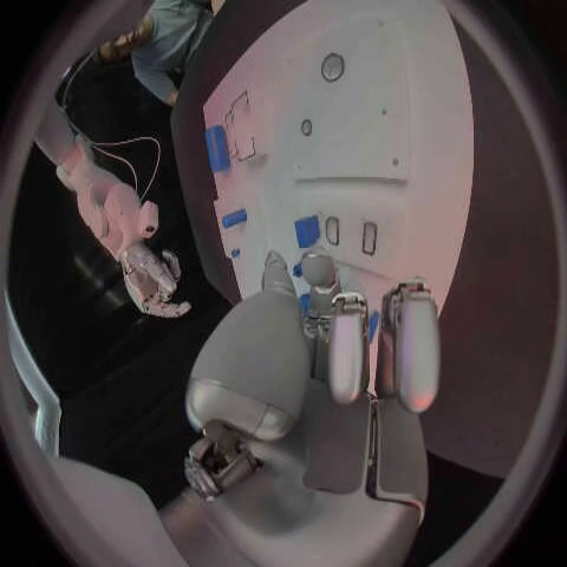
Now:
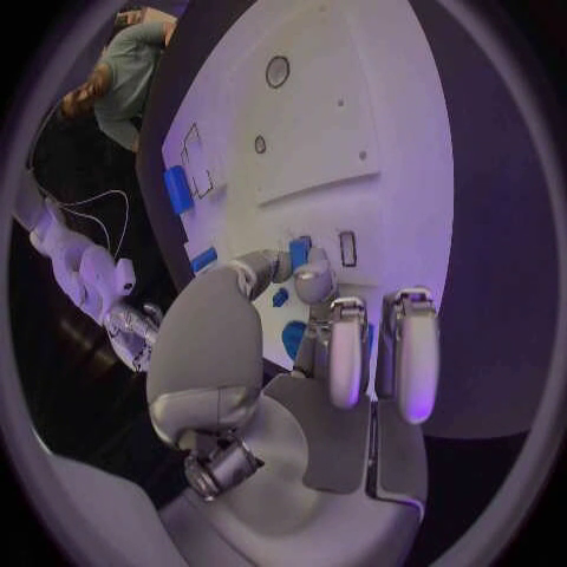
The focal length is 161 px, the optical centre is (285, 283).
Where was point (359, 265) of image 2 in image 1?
[376, 255]
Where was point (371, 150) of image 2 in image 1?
[403, 160]
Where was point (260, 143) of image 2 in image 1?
[307, 126]
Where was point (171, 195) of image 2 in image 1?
[211, 152]
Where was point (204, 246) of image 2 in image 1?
[235, 206]
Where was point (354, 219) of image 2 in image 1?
[379, 214]
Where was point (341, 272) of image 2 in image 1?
[360, 257]
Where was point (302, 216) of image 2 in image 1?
[334, 200]
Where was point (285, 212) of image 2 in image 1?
[319, 192]
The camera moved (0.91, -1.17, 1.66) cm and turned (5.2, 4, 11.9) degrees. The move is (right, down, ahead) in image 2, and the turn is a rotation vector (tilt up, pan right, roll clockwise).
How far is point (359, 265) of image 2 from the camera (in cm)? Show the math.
Match in image 1: (376, 255)
Lens distortion: too large to triangulate
Estimated depth ~ 11.5 cm
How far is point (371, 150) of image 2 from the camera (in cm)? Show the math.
Match in image 1: (403, 160)
Lens distortion: too large to triangulate
Estimated depth ~ 7.8 cm
